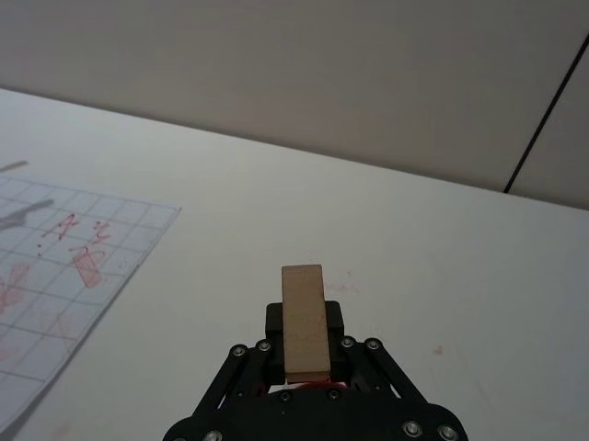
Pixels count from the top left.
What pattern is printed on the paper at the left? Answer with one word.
Grid
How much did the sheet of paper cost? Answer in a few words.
Can't tell from the photo.
How far is point 557,38 from where the picture was taken in millimetres? Return JSON.
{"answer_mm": 300}
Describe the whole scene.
A black gripper holds a tan rectangular block above a white surface. To the left lies a sheet of paper with lines and red marks, and a pale wall with a dark line on it rises behind the surface.
What's the straight distance from the point @ 304,317 over to point 565,94 in millimetres? Return JSON.
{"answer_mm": 337}
